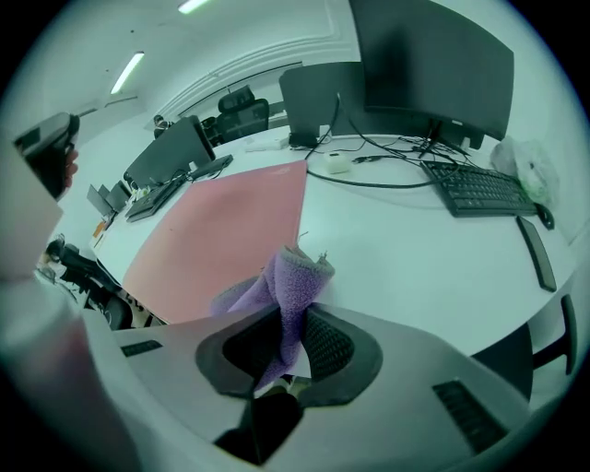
### If I drew a straight line from point (x=419, y=225) to the cloth at pixel (x=293, y=277), how long would it be? I need it in metres. Just the number.
0.191

### Taking 0.2m as the threshold, is the cloth at pixel (x=293, y=277) beyond it from the camera?
no

### How far back from the lens is point (x=419, y=225)? I need it in metres. Just the number.
0.156

### What's the depth to point (x=221, y=198)? I need it in metres. Just the number.
0.307

